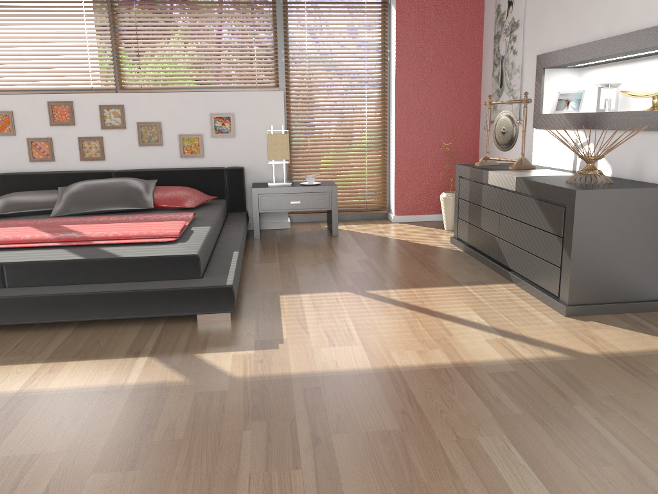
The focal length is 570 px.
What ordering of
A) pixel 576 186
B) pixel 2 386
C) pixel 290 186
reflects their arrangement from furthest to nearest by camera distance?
pixel 290 186, pixel 576 186, pixel 2 386

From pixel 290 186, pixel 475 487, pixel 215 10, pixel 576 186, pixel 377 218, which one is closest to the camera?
pixel 475 487

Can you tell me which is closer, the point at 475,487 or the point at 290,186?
the point at 475,487

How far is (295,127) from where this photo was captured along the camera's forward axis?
526 centimetres

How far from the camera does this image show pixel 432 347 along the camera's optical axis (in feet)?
7.89

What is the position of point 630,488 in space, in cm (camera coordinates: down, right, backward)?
(62, 78, -147)

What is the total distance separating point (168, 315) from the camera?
2702mm

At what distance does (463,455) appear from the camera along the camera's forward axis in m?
1.62

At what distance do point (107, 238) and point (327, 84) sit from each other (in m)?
2.82

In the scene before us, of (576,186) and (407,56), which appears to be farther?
(407,56)

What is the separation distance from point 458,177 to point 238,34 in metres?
2.39

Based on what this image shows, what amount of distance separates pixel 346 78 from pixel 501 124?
72.3 inches

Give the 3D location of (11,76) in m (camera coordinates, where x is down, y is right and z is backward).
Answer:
(-1.46, -2.72, -4.89)

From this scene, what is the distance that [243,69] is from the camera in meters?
5.10

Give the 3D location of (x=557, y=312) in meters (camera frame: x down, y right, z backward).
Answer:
(0.32, 1.12, -2.80)

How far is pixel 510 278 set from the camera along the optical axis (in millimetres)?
3340

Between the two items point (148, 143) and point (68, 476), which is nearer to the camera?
point (68, 476)

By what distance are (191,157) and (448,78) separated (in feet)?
7.87

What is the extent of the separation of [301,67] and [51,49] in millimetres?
2151

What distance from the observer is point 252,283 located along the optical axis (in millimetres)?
3397

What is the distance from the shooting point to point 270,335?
2.57 meters

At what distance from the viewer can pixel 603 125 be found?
3308 millimetres

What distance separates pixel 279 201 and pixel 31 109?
2185 millimetres
